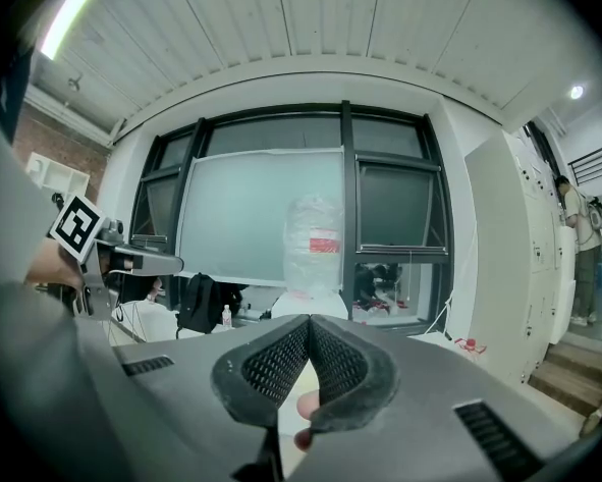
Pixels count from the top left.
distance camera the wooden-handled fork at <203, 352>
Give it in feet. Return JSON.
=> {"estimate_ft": null}
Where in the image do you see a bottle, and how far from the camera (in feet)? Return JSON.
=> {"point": [314, 244], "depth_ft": 2.0}
